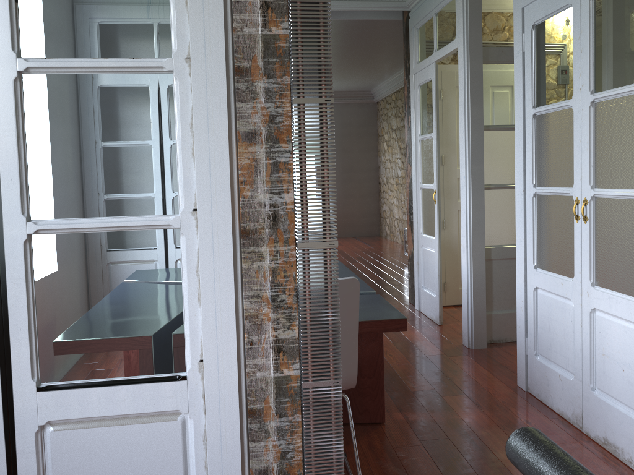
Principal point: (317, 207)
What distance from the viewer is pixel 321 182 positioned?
4.98 ft

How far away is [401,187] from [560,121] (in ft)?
23.2

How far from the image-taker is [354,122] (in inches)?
447

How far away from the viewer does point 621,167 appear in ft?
7.65

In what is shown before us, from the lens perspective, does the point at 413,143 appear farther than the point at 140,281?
Yes

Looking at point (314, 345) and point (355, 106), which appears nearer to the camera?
point (314, 345)

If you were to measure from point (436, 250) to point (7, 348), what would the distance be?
360 cm

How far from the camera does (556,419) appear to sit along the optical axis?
2803 mm

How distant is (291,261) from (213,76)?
1.82ft

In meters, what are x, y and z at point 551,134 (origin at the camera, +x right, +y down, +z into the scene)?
(1.22, -0.38, 2.85)

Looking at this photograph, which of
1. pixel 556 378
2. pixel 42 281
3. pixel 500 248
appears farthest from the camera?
pixel 500 248

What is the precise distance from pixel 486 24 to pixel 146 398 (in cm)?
476

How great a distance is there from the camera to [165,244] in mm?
1531

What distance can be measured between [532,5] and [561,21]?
0.93 ft

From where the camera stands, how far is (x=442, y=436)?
2661 millimetres

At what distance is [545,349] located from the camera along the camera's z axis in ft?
9.77

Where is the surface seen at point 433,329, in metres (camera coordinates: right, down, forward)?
(0.95, 1.01, 4.48)

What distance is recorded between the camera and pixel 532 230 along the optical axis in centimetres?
305

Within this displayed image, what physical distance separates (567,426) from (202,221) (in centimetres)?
224

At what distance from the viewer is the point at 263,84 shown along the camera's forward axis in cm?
151

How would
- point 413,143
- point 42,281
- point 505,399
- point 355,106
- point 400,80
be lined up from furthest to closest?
point 355,106 → point 400,80 → point 413,143 → point 505,399 → point 42,281

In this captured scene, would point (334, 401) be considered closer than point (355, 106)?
Yes

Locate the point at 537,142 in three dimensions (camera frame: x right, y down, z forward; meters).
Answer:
(1.20, -0.35, 2.99)
